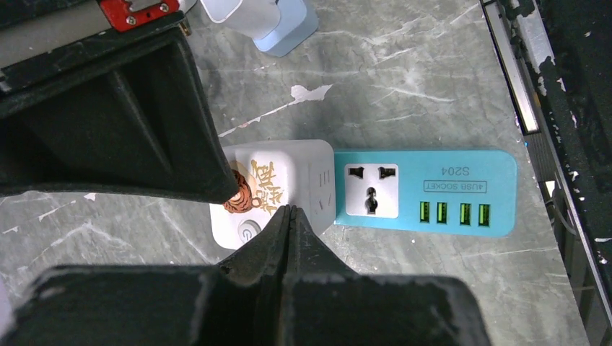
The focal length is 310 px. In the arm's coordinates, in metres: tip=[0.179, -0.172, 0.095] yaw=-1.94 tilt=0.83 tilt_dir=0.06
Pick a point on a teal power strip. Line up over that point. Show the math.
Teal power strip: at (432, 194)
Where the gripper would land: (316, 198)
Offset right in the picture ~ 0.060 m
Offset up in the picture ~ 0.002 m
Picture right, in the arm's axes = (cos(yaw), sin(yaw)) = (cos(-1.94), sin(-1.94)) = (-0.361, -0.933)
Picture up, in the arm's axes = (-sin(yaw), cos(yaw)) = (0.933, -0.361)
Move = offset right * picture right + offset up * picture up = 0.060 * (-0.361, -0.933) + 0.002 * (0.933, -0.361) = (-0.020, -0.057) m
Goal = tip + move = (0.179, -0.172) + (-0.020, -0.057) = (0.159, -0.229) m
Distance to move = sqrt((-0.020)**2 + (-0.057)**2) = 0.060 m
Lined up before the move (within 0.02 m)? 0.060 >= 0.02, so no
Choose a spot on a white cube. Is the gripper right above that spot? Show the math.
White cube: at (286, 173)
Where the gripper would land: (316, 198)
Offset right in the picture ~ -0.004 m
Offset up in the picture ~ 0.018 m
Picture right, in the arm's axes = (cos(yaw), sin(yaw)) = (cos(-1.94), sin(-1.94)) = (-0.361, -0.933)
Picture up, in the arm's axes = (-sin(yaw), cos(yaw)) = (0.933, -0.361)
Move = offset right * picture right + offset up * picture up = -0.004 * (-0.361, -0.933) + 0.018 * (0.933, -0.361) = (0.018, -0.003) m
Goal = tip + move = (0.179, -0.172) + (0.018, -0.003) = (0.197, -0.175) m
Distance to move = sqrt(0.018**2 + (-0.003)**2) = 0.018 m
Lined up (within 0.02 m)? 0.018 < 0.02, so yes
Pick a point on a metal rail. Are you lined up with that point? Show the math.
Metal rail: at (519, 79)
Where the gripper would land: (316, 198)
Offset right in the picture ~ 0.102 m
Offset up in the picture ~ 0.069 m
Picture right, in the arm's axes = (cos(yaw), sin(yaw)) = (cos(-1.94), sin(-1.94)) = (-0.361, -0.933)
Picture up, in the arm's axes = (-sin(yaw), cos(yaw)) = (0.933, -0.361)
Move = offset right * picture right + offset up * picture up = 0.102 * (-0.361, -0.933) + 0.069 * (0.933, -0.361) = (0.028, -0.120) m
Goal = tip + move = (0.179, -0.172) + (0.028, -0.120) = (0.207, -0.292) m
Distance to move = sqrt(0.028**2 + (-0.120)**2) = 0.123 m
Lined up (within 0.02 m)? 0.123 >= 0.02, so no
